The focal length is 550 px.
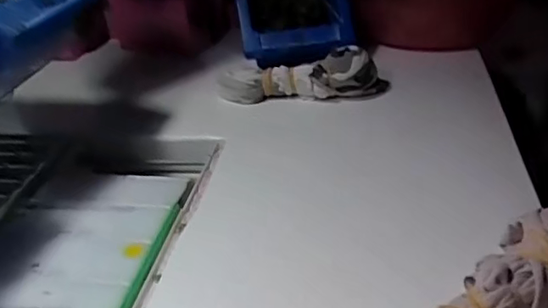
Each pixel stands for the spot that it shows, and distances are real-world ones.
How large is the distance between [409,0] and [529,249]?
33.1 centimetres

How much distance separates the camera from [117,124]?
542 mm

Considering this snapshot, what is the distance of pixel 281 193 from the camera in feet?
2.07

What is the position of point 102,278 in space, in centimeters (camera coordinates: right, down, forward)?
(-10.6, 7.7, 34.9)

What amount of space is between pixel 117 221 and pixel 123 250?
35 mm

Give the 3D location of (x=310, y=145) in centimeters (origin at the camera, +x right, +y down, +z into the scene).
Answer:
(4.0, -0.9, 58.8)

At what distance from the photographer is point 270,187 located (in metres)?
0.63

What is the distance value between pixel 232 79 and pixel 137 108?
100mm

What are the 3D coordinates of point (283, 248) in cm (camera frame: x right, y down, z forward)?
(1.2, 11.5, 67.2)

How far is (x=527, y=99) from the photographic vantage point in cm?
70.2

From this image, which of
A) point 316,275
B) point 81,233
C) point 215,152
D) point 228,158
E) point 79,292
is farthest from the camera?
point 316,275

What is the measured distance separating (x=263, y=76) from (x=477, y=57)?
250 millimetres

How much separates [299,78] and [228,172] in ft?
0.47

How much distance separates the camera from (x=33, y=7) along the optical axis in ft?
1.25

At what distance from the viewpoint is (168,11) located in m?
0.65

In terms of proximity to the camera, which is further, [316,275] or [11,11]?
[316,275]

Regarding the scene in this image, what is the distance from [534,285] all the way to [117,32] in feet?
1.98

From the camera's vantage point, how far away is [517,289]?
281 mm

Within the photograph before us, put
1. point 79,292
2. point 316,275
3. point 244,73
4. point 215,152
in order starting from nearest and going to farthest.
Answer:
point 79,292 < point 215,152 < point 244,73 < point 316,275

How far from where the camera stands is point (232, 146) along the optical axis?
591 millimetres

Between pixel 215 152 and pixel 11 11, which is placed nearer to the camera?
pixel 11 11

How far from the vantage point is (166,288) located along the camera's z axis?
67.4 cm

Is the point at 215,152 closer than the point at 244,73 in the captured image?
Yes
